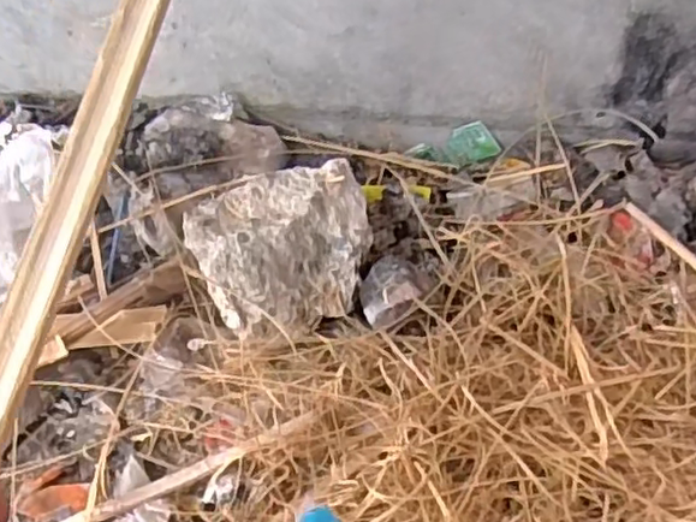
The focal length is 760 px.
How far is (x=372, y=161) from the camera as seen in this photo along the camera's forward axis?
1093mm

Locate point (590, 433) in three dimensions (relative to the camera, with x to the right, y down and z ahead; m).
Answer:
(0.257, 0.185, 0.833)

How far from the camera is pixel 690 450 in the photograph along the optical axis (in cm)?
83.9

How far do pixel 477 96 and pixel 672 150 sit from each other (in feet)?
0.955

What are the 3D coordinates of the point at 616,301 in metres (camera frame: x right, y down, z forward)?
(0.331, 0.051, 0.983)

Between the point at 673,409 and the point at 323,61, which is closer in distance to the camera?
the point at 673,409

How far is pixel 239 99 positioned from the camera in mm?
1037

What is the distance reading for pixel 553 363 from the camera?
89.0cm

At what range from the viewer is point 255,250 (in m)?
0.866

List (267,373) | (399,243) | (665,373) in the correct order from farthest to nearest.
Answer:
(399,243)
(665,373)
(267,373)

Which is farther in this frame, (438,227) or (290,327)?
(438,227)

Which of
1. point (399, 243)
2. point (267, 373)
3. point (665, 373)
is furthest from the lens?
point (399, 243)

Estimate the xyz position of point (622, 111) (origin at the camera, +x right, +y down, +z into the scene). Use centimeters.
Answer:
(35.9, -19.6, 106.1)

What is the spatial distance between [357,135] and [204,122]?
220 mm

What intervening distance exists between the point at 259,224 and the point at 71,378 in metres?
0.278

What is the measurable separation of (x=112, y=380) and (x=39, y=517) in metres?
0.181

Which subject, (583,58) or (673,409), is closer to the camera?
(673,409)

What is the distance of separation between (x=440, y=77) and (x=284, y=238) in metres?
0.316

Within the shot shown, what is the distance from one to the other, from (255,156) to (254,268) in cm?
23.5

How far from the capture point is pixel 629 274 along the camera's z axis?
101.4 centimetres

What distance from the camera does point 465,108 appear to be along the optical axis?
1.069m

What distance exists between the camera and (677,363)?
3.057 ft

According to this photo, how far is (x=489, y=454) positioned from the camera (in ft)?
2.660
